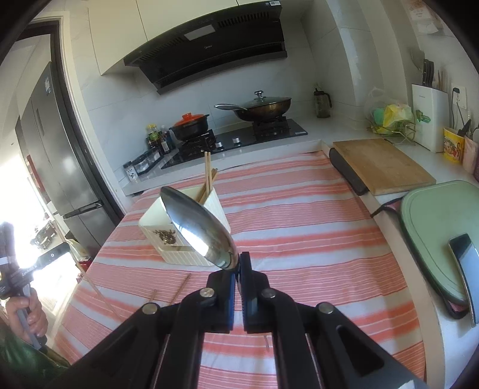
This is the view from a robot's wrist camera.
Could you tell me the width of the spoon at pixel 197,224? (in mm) 20 mm
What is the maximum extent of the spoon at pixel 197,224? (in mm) 61 mm
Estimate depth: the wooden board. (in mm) 330 mm
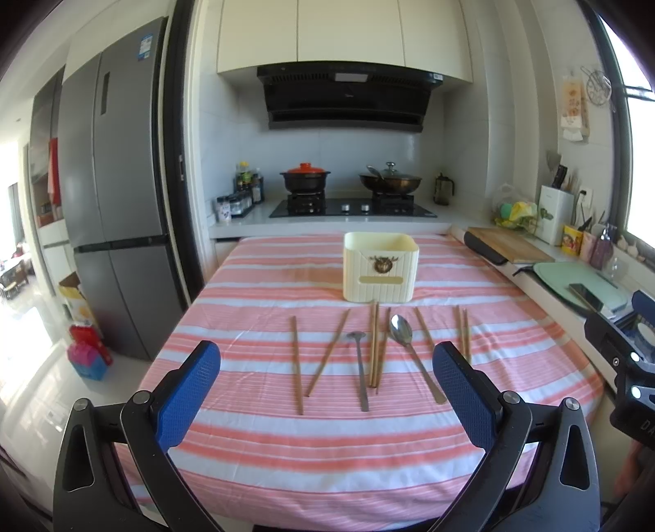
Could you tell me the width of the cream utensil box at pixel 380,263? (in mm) 158 mm
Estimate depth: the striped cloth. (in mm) 229 mm
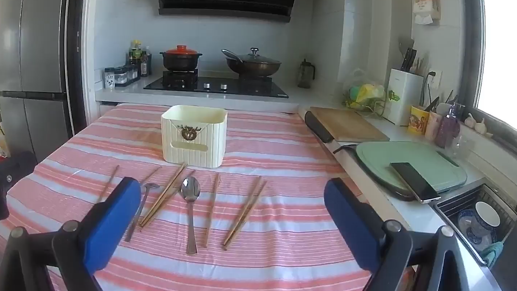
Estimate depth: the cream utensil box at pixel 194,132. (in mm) 533 mm
